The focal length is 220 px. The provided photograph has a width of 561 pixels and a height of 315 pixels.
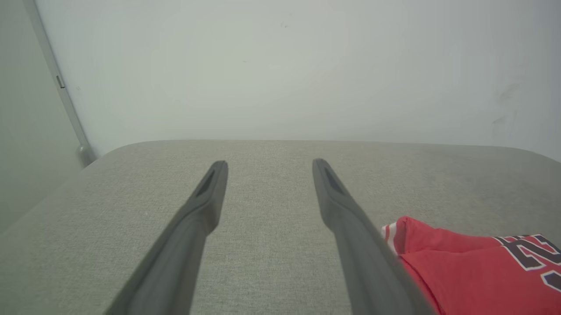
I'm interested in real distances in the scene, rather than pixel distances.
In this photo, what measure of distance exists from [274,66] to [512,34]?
693 mm

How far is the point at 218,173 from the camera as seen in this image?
9.4cm

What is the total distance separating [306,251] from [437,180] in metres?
0.281

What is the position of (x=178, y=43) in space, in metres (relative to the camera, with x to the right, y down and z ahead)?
(-0.277, -0.292, 0.581)

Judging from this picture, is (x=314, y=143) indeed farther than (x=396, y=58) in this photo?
No

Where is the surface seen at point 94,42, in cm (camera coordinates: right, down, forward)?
(-51.7, -30.1, 57.5)

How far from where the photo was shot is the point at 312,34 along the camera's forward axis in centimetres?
57.7

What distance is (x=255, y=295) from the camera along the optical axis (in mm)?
203

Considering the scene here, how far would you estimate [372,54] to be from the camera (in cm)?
60.1

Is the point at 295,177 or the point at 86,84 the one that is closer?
the point at 295,177

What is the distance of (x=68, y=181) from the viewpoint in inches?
14.65

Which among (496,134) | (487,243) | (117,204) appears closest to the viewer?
(487,243)

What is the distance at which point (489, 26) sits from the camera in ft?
1.873

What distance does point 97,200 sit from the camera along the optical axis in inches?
12.29

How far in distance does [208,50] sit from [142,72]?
0.691ft

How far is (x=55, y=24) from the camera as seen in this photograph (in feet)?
1.801

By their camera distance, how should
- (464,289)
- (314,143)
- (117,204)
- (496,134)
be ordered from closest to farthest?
(464,289), (117,204), (314,143), (496,134)

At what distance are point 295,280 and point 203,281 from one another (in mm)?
92

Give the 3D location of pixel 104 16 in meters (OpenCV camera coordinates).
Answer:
(-0.464, -0.356, 0.546)

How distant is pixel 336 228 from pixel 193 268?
0.049 meters

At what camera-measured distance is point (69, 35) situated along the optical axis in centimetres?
56.4

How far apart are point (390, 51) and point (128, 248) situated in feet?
2.355

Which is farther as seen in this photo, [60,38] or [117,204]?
[60,38]
